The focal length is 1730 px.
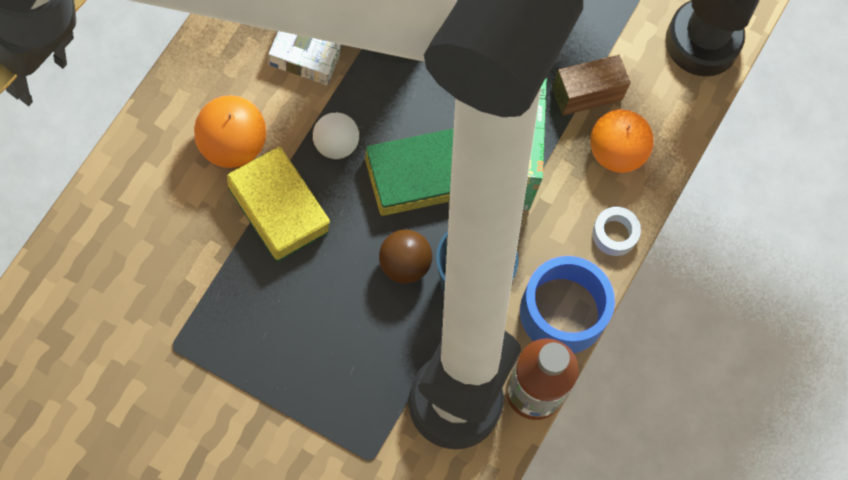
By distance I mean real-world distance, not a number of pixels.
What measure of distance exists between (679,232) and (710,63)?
99.7cm

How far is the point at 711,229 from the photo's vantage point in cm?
292.4

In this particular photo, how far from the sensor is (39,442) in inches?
69.13

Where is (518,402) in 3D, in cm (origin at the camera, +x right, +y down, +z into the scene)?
(9.7, 16.7, 178.5)

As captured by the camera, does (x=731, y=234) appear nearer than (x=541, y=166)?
No

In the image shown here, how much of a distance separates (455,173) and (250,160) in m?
0.639

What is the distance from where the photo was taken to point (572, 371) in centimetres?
173.3

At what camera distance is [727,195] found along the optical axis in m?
2.949

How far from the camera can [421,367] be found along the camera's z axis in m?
1.819

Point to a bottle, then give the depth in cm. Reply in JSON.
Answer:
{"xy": [541, 379], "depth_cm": 172.1}

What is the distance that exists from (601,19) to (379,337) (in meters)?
0.462

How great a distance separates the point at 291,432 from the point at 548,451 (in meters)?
1.043

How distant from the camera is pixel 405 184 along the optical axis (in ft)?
6.097

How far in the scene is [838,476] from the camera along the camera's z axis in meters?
2.793

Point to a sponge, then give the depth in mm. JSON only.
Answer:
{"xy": [411, 171], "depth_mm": 1864}

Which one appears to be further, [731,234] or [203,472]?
[731,234]

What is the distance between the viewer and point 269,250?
1843 mm

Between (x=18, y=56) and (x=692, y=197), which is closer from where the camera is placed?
(x=18, y=56)

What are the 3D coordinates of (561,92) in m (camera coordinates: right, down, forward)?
(0.152, -0.163, 1.916)
